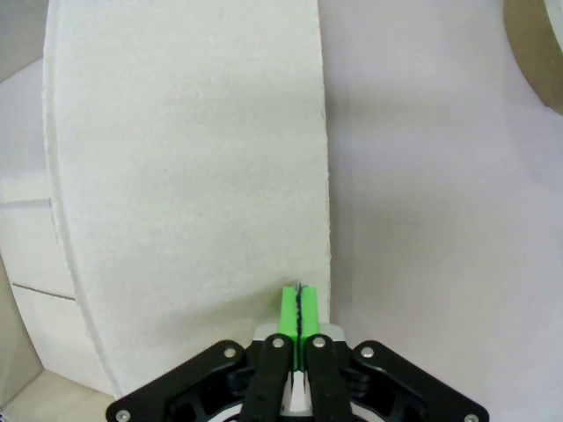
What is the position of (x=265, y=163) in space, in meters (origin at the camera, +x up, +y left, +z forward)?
(0.023, 0.007, 0.131)

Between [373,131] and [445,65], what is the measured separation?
0.062 metres

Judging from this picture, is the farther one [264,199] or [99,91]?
[264,199]

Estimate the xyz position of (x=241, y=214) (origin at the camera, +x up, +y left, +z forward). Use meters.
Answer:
(0.002, 0.017, 0.132)

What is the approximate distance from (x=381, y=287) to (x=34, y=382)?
1.340 feet

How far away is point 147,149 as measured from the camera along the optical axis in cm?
10.9

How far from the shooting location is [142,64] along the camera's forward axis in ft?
0.330

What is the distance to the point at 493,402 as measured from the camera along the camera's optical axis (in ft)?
0.662

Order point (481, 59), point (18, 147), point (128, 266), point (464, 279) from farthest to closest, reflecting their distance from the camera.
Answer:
point (18, 147)
point (464, 279)
point (481, 59)
point (128, 266)

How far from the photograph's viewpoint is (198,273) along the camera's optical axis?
12.9 centimetres

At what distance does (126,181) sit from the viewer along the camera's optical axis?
0.108 m

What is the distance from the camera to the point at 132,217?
0.112 meters

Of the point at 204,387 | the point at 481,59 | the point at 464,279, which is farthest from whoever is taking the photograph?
the point at 464,279

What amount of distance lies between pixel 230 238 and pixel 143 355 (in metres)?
0.069

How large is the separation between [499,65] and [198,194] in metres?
0.189

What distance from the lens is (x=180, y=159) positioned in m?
0.116

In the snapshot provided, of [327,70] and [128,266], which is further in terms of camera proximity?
[327,70]

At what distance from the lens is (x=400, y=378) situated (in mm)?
80

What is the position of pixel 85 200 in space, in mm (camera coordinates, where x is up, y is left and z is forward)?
(7, 73, 101)

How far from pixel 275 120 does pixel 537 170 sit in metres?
0.171

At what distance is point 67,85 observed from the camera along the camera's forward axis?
0.088m

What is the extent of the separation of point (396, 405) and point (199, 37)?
149 mm

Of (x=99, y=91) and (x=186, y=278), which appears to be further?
(x=186, y=278)
